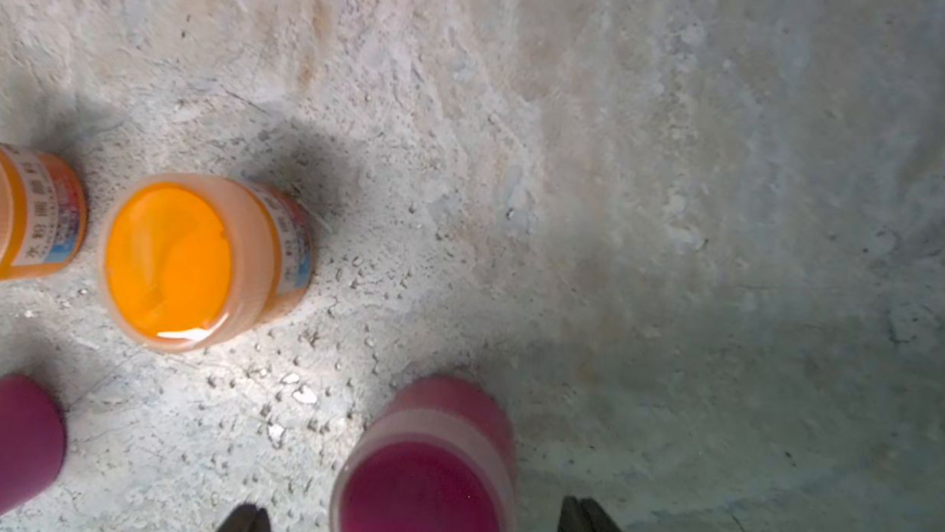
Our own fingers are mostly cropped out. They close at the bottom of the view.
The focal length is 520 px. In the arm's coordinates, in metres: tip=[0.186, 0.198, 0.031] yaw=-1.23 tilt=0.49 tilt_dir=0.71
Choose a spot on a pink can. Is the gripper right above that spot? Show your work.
Pink can: pixel (419, 529)
Where the gripper would land: (406, 530)
Error right in the image ≈ 0.004 m
Error up in the image ≈ 0.005 m
Image right, in the arm's axes = (cos(yaw), sin(yaw)) = (cos(-1.23), sin(-1.23)) = (0.334, -0.942)
Image up, in the arm's axes = (-sin(yaw), cos(yaw)) = (0.942, 0.334)
Move = error right × image right + error up × image up = 0.004 × (0.334, -0.942) + 0.005 × (0.942, 0.334) = (0.006, -0.002) m
Target = tip + move = (0.186, 0.198) + (0.006, -0.002) = (0.192, 0.196) m
Distance to move = √(0.006² + (-0.002)²) = 0.006 m
Lined up (within 0.02 m)? 0.006 < 0.02, so yes
